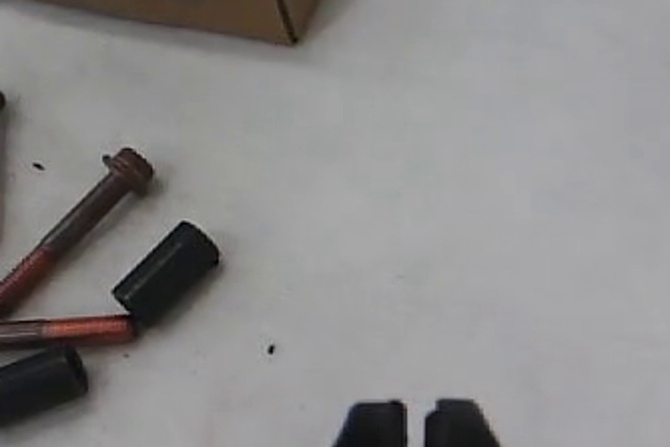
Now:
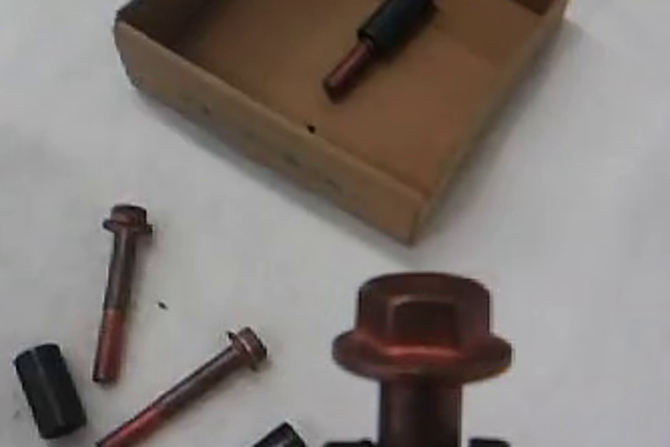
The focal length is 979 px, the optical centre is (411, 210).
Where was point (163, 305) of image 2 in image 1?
[39, 166]
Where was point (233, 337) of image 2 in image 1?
[111, 160]
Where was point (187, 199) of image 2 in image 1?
[51, 68]
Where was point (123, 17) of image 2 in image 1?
out of view
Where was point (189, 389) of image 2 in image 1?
[71, 223]
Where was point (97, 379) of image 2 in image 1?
out of view
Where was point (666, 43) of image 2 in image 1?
out of view
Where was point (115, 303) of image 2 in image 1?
out of view
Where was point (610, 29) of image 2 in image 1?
out of view
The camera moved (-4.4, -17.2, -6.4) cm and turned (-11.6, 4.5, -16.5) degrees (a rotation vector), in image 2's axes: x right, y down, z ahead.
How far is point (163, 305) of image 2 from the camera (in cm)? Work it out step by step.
Match in image 1: (39, 166)
Lens distortion: small
With the camera's turn undone = (39, 166) rotated by (11.6, -4.5, 16.5) degrees = (-9, -165)
Shift in y = -165 − 305 = -470 px
Pixels from centre = -165 − 210 = -375 px
Depth = (focal length × move down − pixels from centre × move ahead) ÷ shift = (979 × (-17.2) − (-375) × (-6.4)) ÷ (-470) = (-16838.8 − 2400) ÷ (-470) = -19238.8 ÷ (-470) = 40.9 cm
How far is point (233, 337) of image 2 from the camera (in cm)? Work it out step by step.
Match in image 1: (111, 160)
Lens distortion: small
With the camera's turn undone = (111, 160) rotated by (11.6, -4.5, 16.5) degrees = (69, -147)
Shift in y = -147 − 337 = -484 px
Pixels from centre = -147 − 210 = -357 px
Depth = (focal length × move down − pixels from centre × move ahead) ÷ shift = (979 × (-17.2) − (-357) × (-6.4)) ÷ (-484) = (-16838.8 − 2284.8) ÷ (-484) = -19123.6 ÷ (-484) = 39.5 cm
